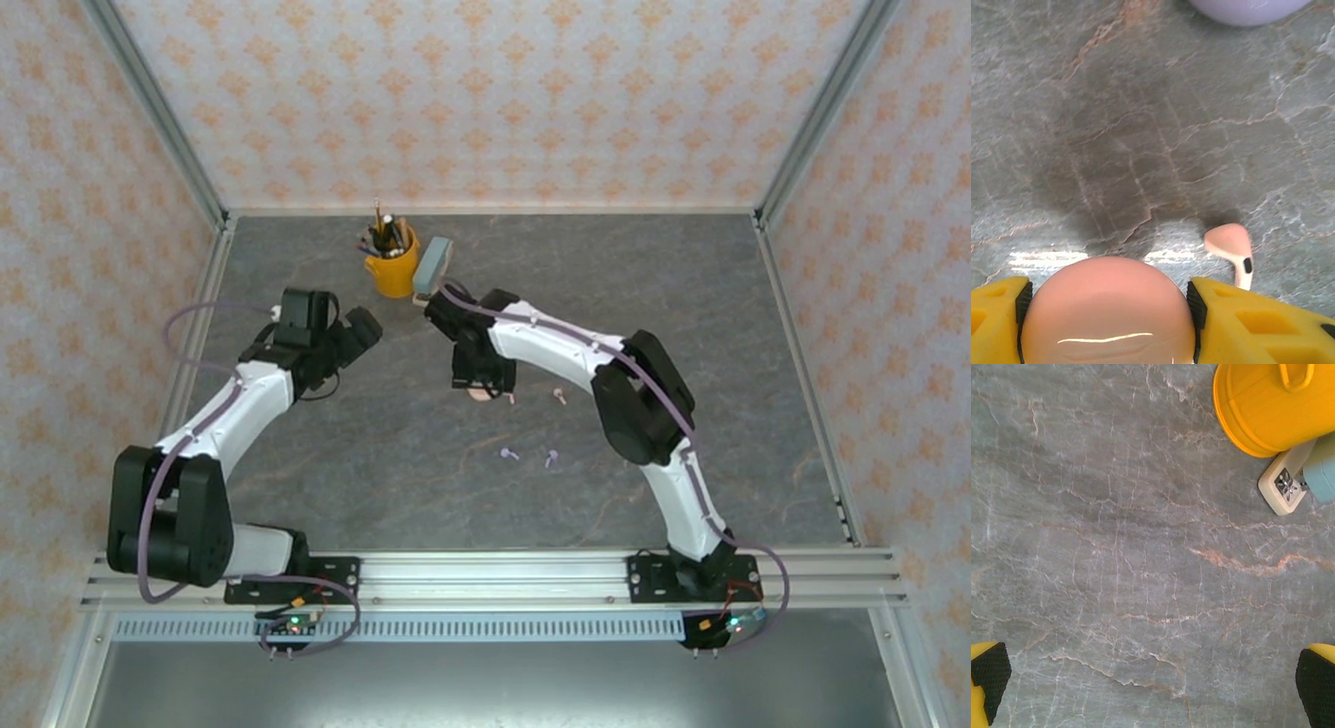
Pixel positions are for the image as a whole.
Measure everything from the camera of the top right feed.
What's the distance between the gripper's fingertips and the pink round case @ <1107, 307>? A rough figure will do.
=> approx. 21 millimetres
